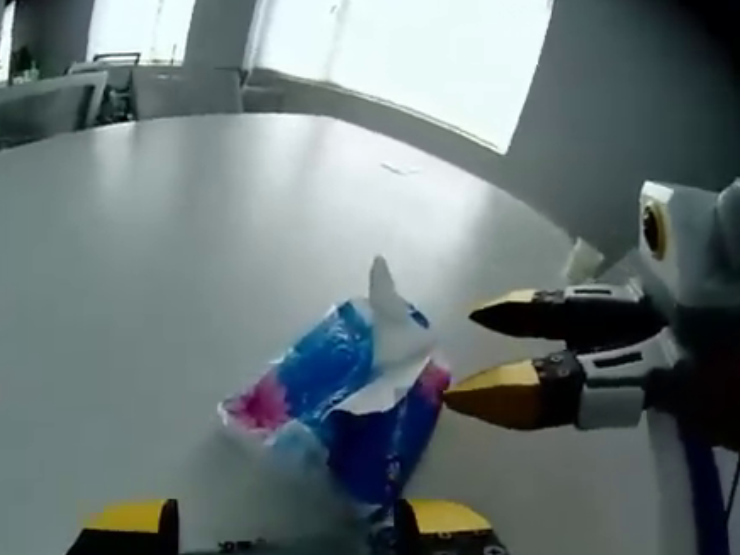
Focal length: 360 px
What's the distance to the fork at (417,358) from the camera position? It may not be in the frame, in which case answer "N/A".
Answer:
N/A
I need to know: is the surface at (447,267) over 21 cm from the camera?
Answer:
yes
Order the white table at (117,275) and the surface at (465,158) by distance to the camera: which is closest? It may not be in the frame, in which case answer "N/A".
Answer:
the white table at (117,275)
